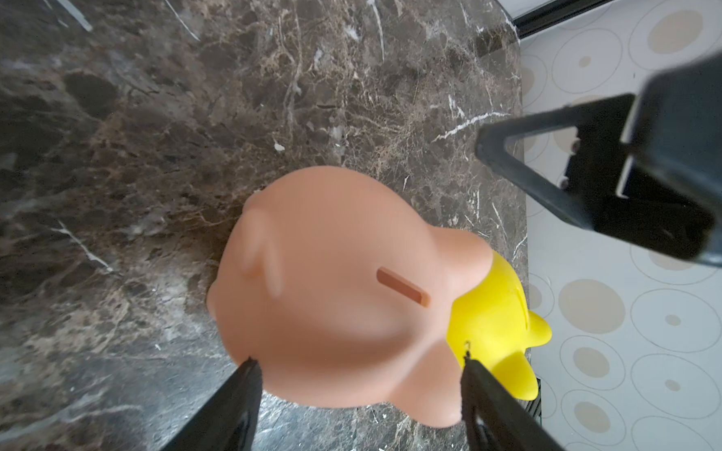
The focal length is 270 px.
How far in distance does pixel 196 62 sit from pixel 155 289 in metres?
0.110

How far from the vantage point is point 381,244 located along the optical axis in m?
0.103

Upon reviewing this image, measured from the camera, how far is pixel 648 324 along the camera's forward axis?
1.648 ft

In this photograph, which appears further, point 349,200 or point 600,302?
point 600,302

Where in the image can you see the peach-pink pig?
(332,284)

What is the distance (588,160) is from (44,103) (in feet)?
0.814

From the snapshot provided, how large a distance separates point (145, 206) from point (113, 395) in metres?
0.079

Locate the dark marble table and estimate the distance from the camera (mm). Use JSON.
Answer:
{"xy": [142, 146], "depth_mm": 126}

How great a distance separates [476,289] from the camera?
0.190 m

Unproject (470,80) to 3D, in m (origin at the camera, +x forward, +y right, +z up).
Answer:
(0.373, 0.150, 0.187)

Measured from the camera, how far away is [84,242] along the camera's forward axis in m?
0.114

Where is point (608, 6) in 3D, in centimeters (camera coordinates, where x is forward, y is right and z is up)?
(48.4, 44.3, 36.8)

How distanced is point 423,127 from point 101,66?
0.252 m

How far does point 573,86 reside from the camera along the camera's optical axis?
53.1 centimetres

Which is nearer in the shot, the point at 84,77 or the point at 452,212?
the point at 84,77

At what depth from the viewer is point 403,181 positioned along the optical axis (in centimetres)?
26.8

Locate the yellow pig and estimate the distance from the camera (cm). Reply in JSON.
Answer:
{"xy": [492, 315], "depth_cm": 18.9}

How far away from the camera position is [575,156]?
0.500 feet

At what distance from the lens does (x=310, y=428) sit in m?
0.194

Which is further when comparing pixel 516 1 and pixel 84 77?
pixel 516 1
